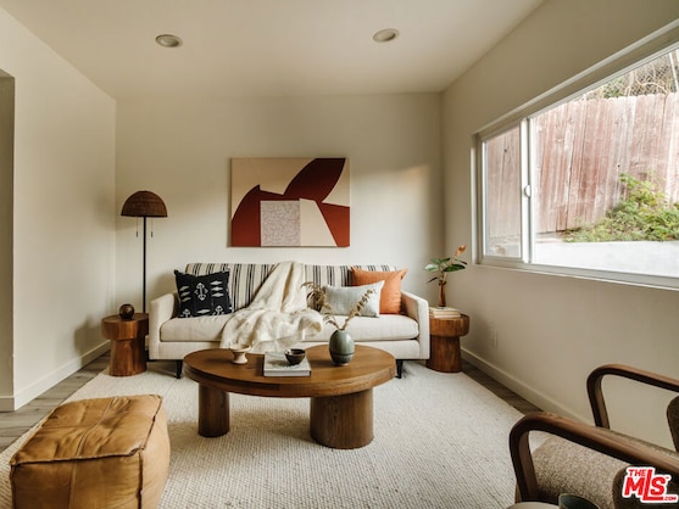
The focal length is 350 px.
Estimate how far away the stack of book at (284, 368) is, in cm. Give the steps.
Edges: (262, 365), (310, 365)
Actual size ~ 24.4 cm
Apparent size = 310 - 262 = 48 px
Distance from the camera = focal length * actual size / apparent size = 350 * 24.4 / 48 = 177.9 cm
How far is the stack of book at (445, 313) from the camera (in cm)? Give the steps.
Edges: (429, 312), (460, 312)
Actual size ~ 26.5 cm
Apparent size = 460 - 429 = 31 px
Distance from the camera = focal length * actual size / apparent size = 350 * 26.5 / 31 = 299.2 cm
